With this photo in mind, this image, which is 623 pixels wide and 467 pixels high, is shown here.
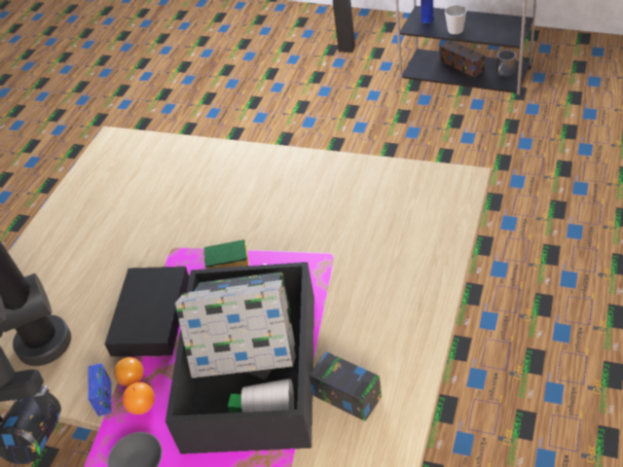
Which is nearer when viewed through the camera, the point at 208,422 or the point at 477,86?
the point at 208,422

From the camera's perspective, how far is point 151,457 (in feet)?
5.111

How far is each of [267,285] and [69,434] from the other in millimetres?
1126

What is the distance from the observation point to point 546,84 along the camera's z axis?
325.8 cm

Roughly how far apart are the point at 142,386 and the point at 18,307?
1.014ft

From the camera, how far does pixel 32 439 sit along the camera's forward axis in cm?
124.0

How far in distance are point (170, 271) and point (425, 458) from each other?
2.895 feet

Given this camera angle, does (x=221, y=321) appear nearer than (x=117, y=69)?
Yes

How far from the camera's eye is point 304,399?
1473 millimetres

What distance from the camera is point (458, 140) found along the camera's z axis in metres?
3.077

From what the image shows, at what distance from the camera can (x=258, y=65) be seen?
3.622 meters

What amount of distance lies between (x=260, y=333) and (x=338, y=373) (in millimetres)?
172

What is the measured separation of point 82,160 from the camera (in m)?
2.268

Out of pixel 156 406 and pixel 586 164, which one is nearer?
pixel 156 406

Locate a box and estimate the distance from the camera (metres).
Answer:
(346, 385), 1.534 metres

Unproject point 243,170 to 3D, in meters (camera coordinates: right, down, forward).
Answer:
(-0.183, -0.170, 2.145)

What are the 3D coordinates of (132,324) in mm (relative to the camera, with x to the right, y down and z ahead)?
(-393, 200, 1748)

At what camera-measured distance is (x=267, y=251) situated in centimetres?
192.0
